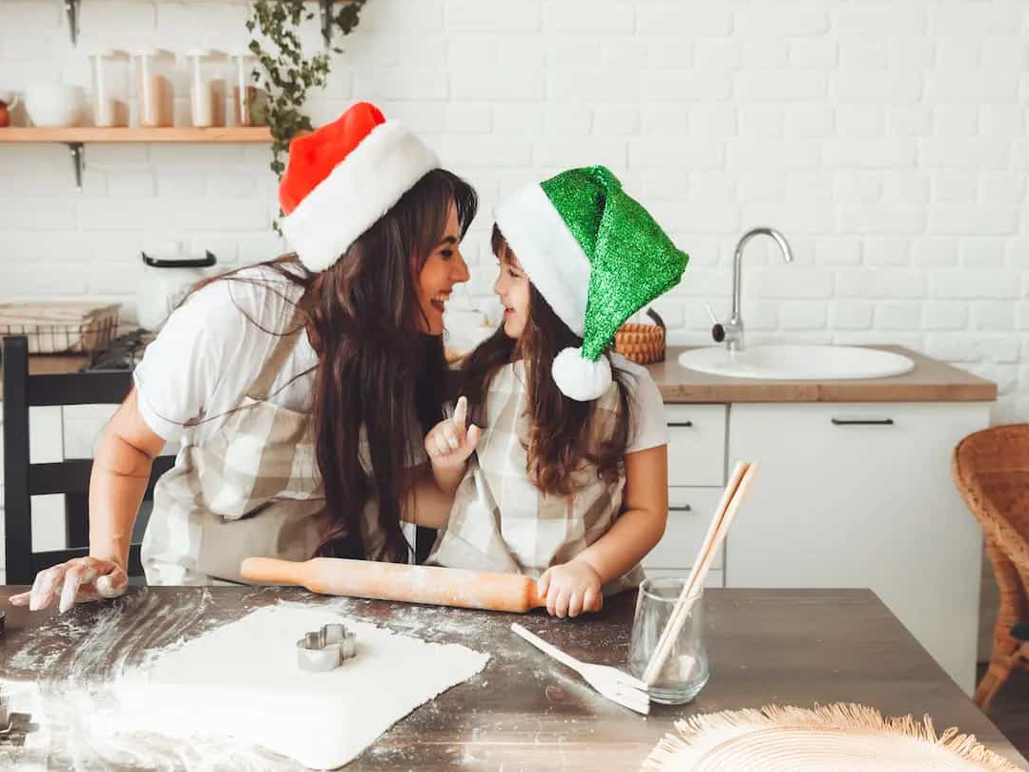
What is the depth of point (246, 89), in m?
3.121
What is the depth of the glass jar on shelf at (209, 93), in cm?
310.0
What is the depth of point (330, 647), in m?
1.229
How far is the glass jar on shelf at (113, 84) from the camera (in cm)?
311.3
